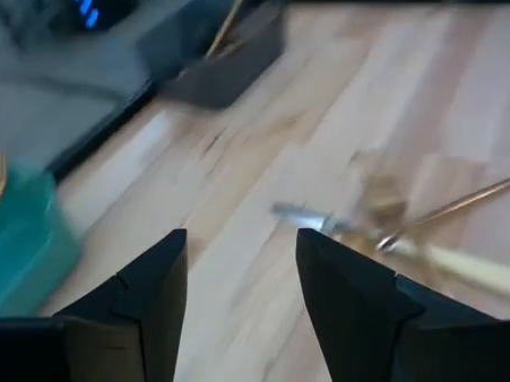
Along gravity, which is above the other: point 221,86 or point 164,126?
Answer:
point 221,86
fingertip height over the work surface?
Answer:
17.4cm
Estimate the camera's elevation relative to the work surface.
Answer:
26.5cm
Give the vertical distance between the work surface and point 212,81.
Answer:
4.4cm
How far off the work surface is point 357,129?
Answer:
0.0cm
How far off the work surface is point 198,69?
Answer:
6.2cm
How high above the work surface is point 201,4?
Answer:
5.9cm
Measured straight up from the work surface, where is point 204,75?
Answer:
5.4cm
